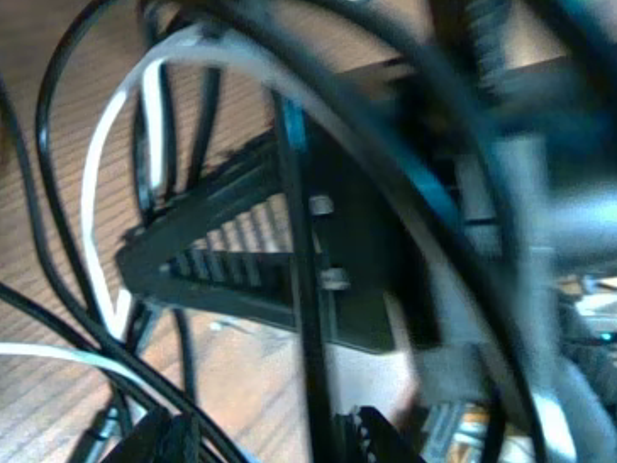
Point <473, 238> appears at a camera distance of 105 mm.
From the camera's viewpoint, the closer of point <289, 90> and point <300, 460> is point <289, 90>.
In terms of distance to the camera, between point <182, 265> and point <472, 180> the larger belongs to point <182, 265>.
Relative to the camera, point <470, 163> sits at a depth of 106 mm.
